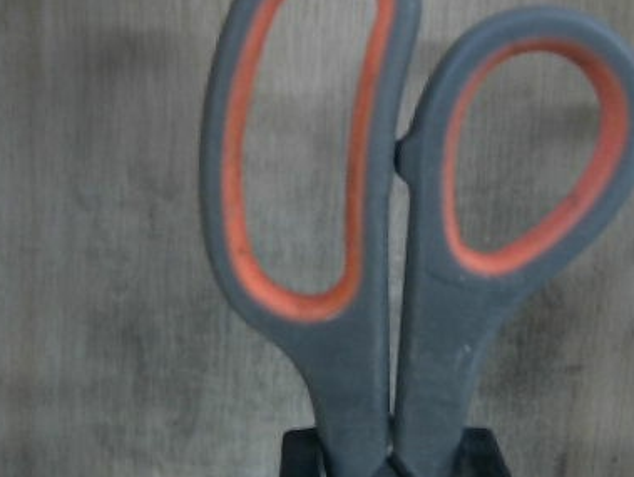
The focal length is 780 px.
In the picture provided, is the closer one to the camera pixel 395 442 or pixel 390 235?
pixel 395 442

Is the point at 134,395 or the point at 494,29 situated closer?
the point at 494,29

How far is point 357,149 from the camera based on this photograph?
13.5 cm

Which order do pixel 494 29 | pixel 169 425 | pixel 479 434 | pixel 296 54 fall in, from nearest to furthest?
pixel 494 29, pixel 479 434, pixel 296 54, pixel 169 425

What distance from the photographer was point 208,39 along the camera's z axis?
0.588ft

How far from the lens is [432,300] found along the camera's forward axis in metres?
0.137

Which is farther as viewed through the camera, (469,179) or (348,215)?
(469,179)

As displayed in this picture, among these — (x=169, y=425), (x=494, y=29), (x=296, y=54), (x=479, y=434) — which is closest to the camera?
(x=494, y=29)

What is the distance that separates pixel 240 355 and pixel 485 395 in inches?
2.64

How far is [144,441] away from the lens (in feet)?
0.673

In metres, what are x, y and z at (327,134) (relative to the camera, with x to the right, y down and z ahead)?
(0.002, -0.025, 0.188)

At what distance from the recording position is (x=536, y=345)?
0.685 ft

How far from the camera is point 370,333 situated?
0.455ft

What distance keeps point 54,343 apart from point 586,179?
0.436 feet

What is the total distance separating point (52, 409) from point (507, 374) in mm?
119

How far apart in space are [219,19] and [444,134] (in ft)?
0.237

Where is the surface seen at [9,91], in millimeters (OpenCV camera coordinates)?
(-71, -34, 179)

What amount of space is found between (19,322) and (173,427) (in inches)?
1.86

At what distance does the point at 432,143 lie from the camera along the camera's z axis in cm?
13.1

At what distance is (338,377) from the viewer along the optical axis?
5.56 inches

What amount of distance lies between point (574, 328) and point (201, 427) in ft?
0.335

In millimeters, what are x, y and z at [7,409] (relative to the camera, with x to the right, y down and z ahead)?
(-78, 43, 199)

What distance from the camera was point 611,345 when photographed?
0.211 metres
